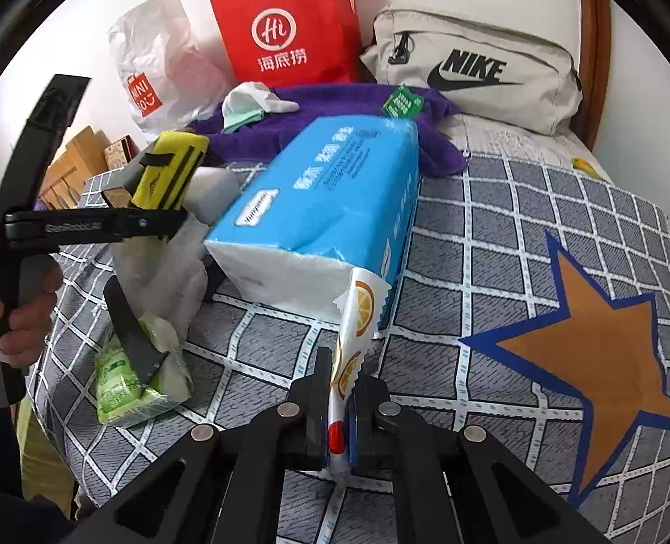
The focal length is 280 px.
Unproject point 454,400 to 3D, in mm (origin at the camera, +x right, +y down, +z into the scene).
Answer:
(52, 55, 102)

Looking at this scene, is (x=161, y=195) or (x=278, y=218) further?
(x=161, y=195)

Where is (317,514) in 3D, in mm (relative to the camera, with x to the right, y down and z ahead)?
(-7, 96, 78)

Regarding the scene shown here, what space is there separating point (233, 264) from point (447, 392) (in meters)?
0.123

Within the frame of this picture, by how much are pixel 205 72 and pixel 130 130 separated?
0.508 m

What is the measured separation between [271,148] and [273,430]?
27.2 cm

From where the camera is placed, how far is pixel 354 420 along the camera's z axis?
71 mm

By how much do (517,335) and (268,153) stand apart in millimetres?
279

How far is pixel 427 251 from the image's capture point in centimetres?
17.0

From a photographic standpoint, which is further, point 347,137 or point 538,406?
point 347,137

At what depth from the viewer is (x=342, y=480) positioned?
0.282ft

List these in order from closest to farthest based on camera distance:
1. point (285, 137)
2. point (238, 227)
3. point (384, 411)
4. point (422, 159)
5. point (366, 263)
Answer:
point (384, 411) → point (366, 263) → point (238, 227) → point (422, 159) → point (285, 137)

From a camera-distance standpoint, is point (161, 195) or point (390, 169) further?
point (161, 195)

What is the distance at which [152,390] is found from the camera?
0.116 meters

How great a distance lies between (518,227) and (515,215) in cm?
1.2

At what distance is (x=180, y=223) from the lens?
0.180 m

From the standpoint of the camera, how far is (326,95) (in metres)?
0.381

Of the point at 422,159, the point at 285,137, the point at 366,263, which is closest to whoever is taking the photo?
the point at 366,263

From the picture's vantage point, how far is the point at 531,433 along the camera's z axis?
84mm

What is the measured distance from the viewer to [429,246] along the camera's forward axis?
0.173m

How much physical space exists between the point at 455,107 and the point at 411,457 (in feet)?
1.368

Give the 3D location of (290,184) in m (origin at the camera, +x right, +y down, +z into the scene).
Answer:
(-0.024, -0.047, 0.141)

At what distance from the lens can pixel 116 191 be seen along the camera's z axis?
220 millimetres
